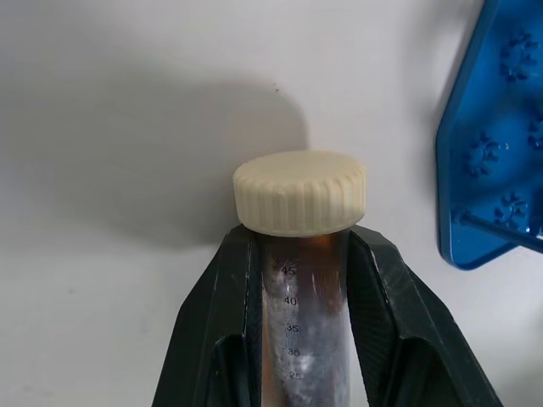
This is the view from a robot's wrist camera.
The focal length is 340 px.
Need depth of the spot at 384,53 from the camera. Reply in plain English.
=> 10.4 centimetres.
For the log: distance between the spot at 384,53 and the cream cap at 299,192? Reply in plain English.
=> approx 6.2 centimetres
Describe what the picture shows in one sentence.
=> A black gripper is around a clear graduated tube with a ribbed cream cap, above a white surface with part of a blue molded tray at the right.
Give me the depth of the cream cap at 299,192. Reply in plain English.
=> About 7.2 centimetres.
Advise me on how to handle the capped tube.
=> Grip it gently but firmly by its sides and keep it upright so that any contents don't spill.
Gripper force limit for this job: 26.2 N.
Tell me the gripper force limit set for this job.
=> The gripper force limit is 26.2 N.
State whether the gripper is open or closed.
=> Closed around a tube
